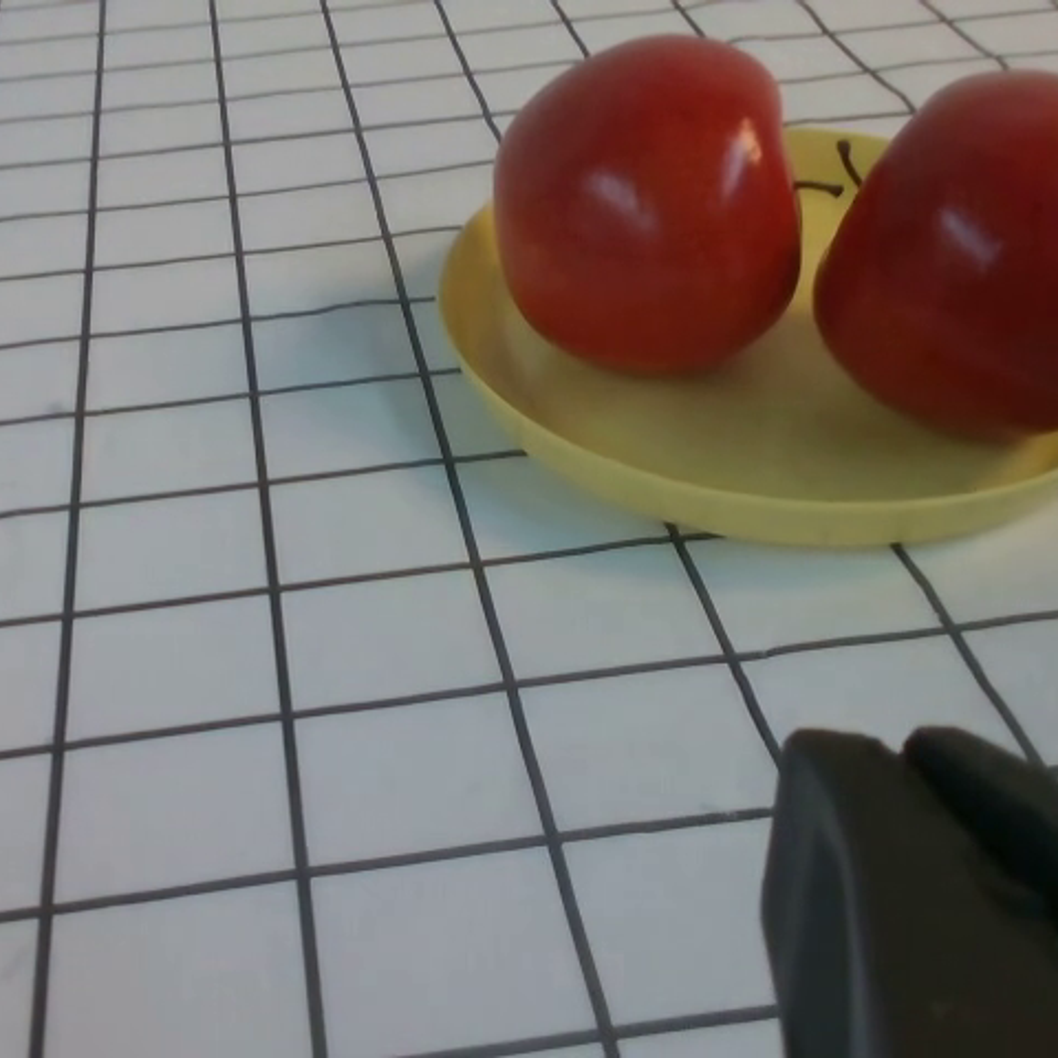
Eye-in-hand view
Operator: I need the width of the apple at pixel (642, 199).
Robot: about 7.1 cm
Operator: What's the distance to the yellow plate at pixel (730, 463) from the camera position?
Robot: about 33.1 cm
